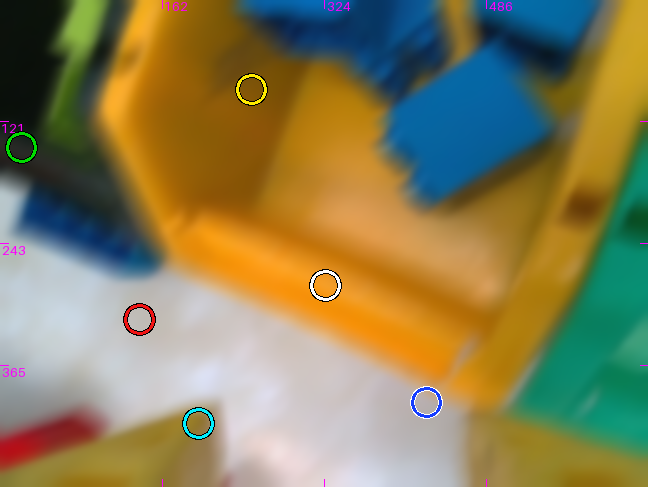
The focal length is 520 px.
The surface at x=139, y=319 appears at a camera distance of 227 mm.
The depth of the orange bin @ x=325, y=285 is 149 mm.
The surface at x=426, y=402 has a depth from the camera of 181 mm.
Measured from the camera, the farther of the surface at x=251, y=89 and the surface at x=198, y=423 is the surface at x=251, y=89.
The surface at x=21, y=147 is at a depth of 196 mm.
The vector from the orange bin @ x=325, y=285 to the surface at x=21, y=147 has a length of 133 mm.
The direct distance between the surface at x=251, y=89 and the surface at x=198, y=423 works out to 121 mm.
